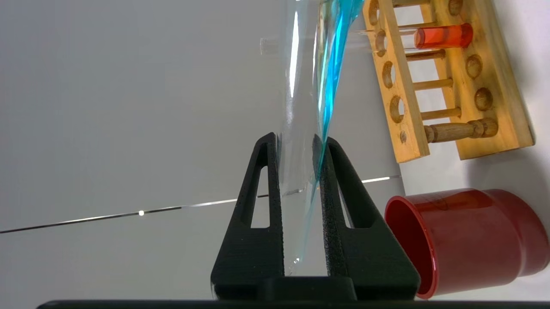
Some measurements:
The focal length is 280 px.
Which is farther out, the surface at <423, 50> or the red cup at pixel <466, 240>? The surface at <423, 50>.
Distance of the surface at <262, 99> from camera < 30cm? No.
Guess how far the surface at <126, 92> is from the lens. Approx. 45.2cm.
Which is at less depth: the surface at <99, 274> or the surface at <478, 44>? The surface at <478, 44>.
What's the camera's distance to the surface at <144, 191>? Approx. 43.0cm.
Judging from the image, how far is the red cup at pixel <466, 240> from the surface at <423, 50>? Approx. 17.7cm.
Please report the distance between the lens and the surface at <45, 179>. Approx. 43.4cm.
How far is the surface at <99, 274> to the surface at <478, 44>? Approx. 54.0cm.
